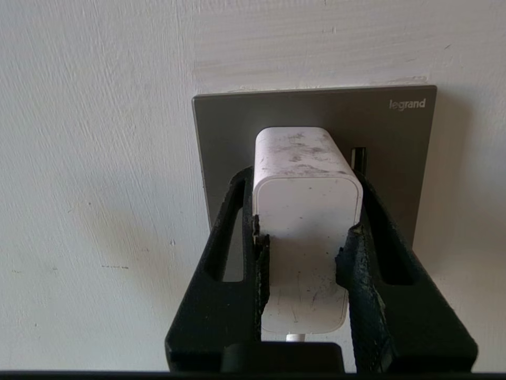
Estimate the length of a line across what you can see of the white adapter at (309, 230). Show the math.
Real size ≈ 2.7 cm
Edge pixels: (259, 230), (348, 230)
Apparent size = 348 - 259 = 89 px
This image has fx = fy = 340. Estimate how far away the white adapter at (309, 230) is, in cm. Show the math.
Depth = focal length * real size / apparent size = 340 * 2.7 / 89 = 10.3 cm
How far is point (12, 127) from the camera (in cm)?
14.3
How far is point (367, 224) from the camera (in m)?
0.100
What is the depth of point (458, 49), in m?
0.126
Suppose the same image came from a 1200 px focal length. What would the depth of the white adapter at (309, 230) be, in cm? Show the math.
Depth = focal length * real size / apparent size = 1200 * 2.7 / 89 = 36.4 cm
